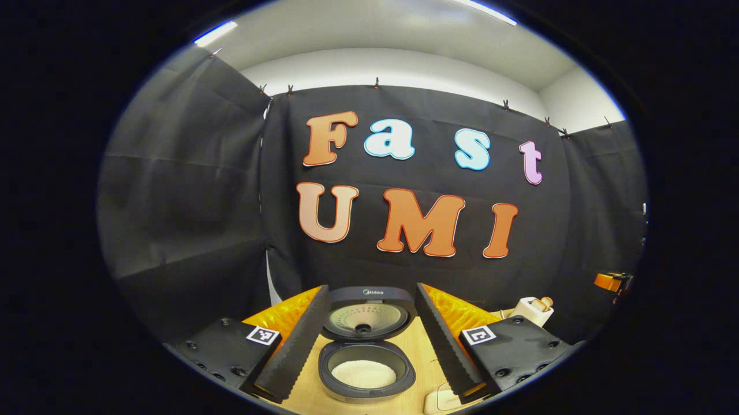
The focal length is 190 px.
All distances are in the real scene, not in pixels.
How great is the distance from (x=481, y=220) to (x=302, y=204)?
31.09 inches

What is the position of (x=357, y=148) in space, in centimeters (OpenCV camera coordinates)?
(-5.8, -29.3, 74.7)

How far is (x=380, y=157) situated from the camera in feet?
2.422

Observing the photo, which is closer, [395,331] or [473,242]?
[395,331]

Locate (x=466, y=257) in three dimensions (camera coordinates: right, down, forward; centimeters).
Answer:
(42.0, 24.0, 70.8)

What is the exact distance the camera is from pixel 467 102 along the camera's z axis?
0.686 meters

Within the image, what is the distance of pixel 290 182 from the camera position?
80.2 cm

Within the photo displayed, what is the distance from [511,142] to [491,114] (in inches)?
7.62

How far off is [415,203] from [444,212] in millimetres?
126

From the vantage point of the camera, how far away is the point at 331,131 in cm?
75.5

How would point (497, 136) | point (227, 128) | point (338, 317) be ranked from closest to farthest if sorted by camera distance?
point (338, 317) → point (227, 128) → point (497, 136)

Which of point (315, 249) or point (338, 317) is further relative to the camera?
point (315, 249)

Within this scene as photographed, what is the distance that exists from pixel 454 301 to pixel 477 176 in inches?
29.40

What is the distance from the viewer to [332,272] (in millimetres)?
783

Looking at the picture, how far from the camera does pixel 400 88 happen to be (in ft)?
2.363

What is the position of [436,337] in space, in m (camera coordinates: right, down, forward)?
(0.040, 0.090, 0.082)

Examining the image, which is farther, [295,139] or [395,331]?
[295,139]

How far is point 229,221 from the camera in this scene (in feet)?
1.977

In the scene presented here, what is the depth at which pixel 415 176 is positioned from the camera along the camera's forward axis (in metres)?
0.723

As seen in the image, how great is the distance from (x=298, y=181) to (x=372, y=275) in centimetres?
57.4

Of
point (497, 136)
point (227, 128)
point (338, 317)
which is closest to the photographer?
point (338, 317)

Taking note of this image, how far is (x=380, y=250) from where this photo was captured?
29.42 inches

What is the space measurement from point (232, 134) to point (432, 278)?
115.4cm
